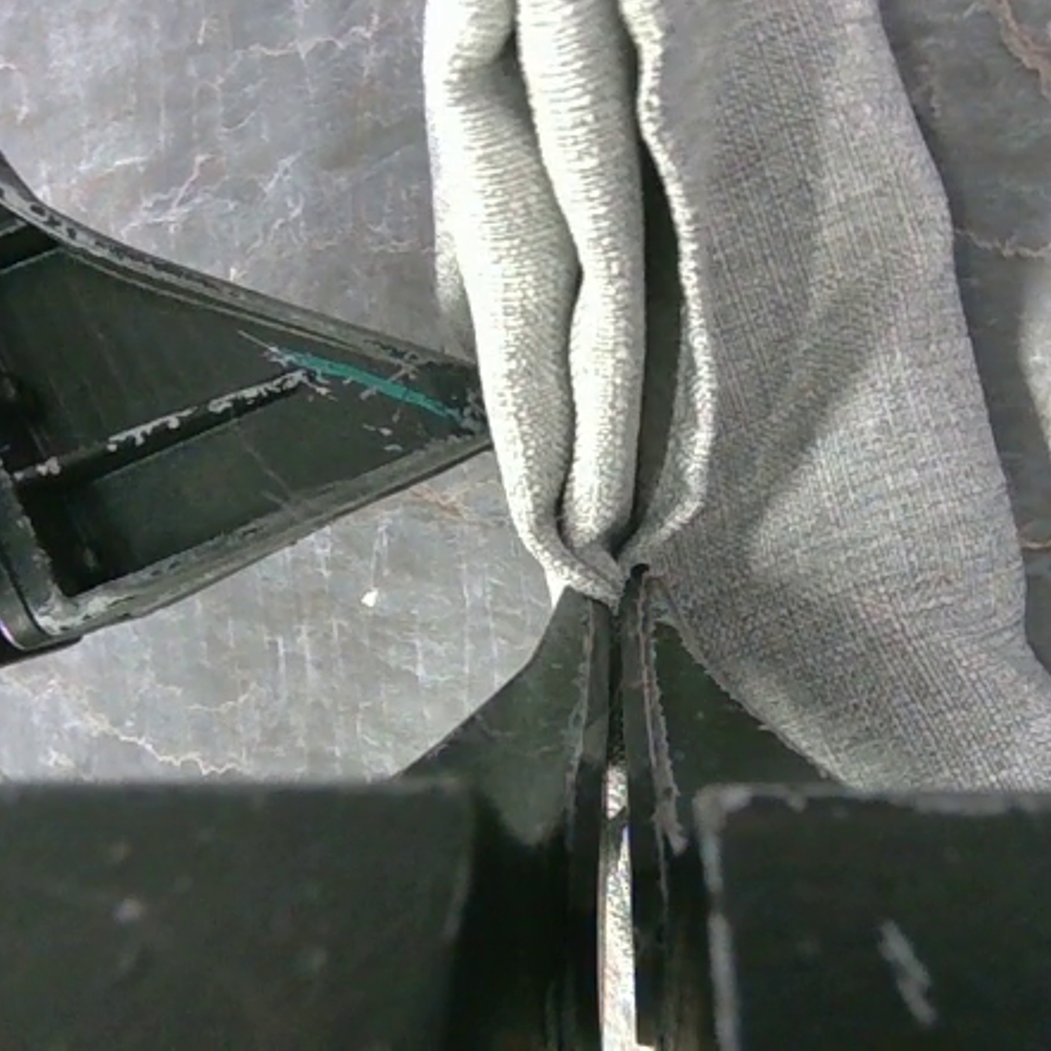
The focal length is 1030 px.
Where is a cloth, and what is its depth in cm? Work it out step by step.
Pixel: (697, 229)
Edges: (493, 428), (955, 297)
Size in pixels = √((955 − 493)² + (428 − 297)²) = 480 px
True size ≈ 6.6 cm
Depth = focal length × true size / size in pixels = 1030 × 6.6 / 480 = 14.2 cm
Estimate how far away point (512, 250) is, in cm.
12.9
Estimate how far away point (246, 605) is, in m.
0.29
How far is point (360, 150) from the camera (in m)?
0.25
